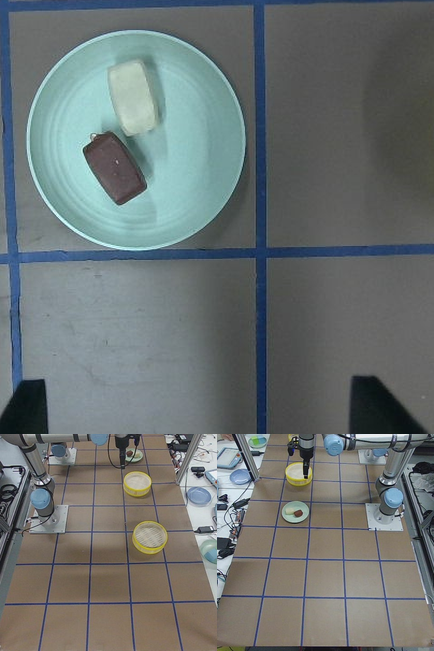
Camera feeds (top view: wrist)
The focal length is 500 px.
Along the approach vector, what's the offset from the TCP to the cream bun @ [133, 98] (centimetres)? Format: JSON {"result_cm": 28.2}
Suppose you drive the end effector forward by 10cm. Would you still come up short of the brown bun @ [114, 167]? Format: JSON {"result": true}
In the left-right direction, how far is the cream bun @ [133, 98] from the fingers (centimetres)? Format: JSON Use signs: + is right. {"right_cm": -3.2}
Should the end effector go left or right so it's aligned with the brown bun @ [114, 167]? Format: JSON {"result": "left"}
